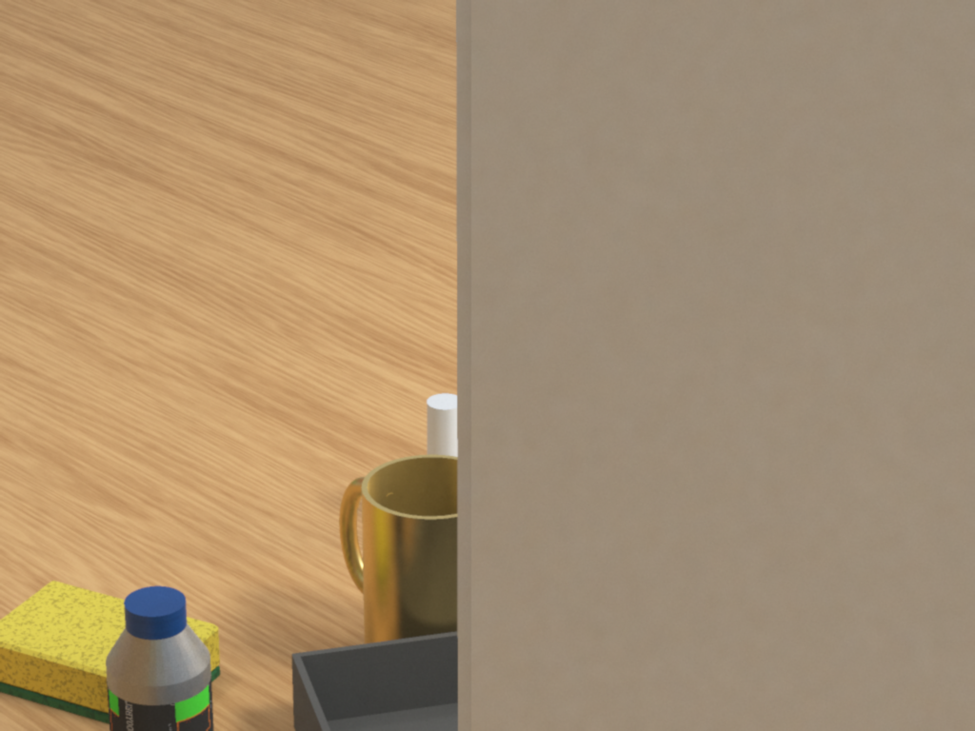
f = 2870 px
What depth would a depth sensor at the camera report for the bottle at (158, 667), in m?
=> 1.39 m
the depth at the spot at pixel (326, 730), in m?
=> 1.41 m
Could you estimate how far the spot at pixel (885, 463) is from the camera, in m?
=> 0.95 m
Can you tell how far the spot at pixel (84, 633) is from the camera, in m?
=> 1.52 m
